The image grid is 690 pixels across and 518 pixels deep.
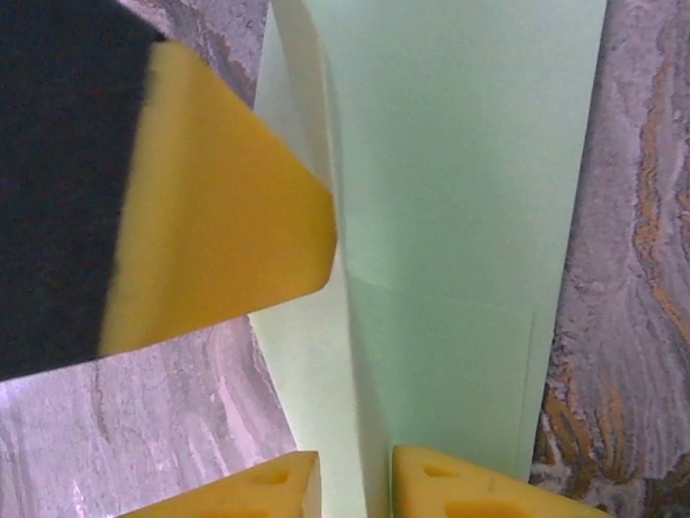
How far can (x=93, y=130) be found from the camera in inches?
2.10

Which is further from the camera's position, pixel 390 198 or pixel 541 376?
pixel 390 198

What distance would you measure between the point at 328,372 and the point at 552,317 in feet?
0.178

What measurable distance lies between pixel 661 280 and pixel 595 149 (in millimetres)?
25

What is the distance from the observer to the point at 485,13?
0.105 m

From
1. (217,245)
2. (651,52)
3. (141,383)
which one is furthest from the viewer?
(141,383)

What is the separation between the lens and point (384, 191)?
4.59 inches

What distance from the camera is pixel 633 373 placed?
80 mm

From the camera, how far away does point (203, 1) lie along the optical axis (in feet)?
0.589

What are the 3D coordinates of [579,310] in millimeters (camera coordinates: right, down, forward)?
(41, 9, 87)

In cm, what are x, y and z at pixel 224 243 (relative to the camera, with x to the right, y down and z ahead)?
(-1.5, -0.2, 6.4)

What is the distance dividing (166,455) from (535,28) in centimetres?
16.3

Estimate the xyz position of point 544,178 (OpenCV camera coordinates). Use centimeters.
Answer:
(3.7, -1.5, 9.3)

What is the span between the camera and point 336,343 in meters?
0.121

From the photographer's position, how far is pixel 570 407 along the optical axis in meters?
0.086

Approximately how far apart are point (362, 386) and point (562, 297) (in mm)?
48

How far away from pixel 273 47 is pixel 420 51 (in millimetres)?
54

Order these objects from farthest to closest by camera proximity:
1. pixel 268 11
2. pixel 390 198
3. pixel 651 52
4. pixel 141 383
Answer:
pixel 141 383 > pixel 268 11 > pixel 390 198 > pixel 651 52

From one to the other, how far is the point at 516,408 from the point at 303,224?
0.052 metres

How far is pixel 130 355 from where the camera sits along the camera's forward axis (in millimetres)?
192

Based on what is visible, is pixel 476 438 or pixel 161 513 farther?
pixel 476 438

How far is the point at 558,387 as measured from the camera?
3.46 inches

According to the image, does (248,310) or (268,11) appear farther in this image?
(268,11)
